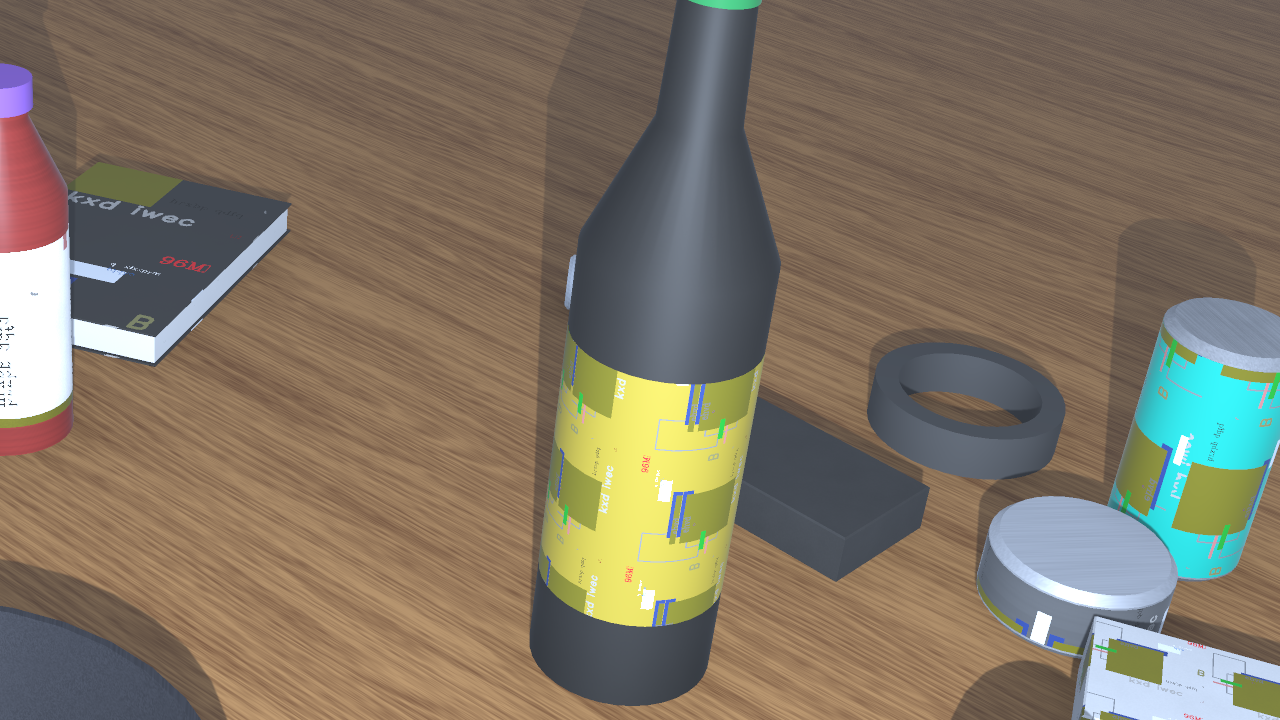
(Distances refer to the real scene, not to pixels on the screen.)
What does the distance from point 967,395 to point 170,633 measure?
46.3cm

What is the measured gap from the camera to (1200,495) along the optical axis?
33.14 inches

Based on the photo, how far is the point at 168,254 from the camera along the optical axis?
0.990 metres

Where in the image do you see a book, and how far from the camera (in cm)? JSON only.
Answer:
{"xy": [157, 257], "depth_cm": 98.5}

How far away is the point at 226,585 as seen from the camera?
0.772 m

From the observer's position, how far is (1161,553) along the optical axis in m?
0.822

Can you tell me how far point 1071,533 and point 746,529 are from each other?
14.8 cm

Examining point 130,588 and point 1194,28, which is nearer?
point 130,588

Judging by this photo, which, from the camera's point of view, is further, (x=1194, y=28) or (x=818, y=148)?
(x=1194, y=28)

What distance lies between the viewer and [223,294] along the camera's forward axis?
0.994m

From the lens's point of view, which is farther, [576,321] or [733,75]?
[576,321]

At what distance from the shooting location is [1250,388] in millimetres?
814

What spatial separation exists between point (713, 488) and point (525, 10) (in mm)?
862

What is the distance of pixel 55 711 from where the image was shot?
662mm

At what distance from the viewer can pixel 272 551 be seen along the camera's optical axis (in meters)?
0.797

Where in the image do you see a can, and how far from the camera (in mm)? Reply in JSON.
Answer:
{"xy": [1072, 572], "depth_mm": 799}

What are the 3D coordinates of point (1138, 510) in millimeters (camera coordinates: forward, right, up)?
(862, 235, -71)

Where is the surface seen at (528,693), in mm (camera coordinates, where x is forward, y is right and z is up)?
(736, -45, -134)

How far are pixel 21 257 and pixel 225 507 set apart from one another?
0.140m
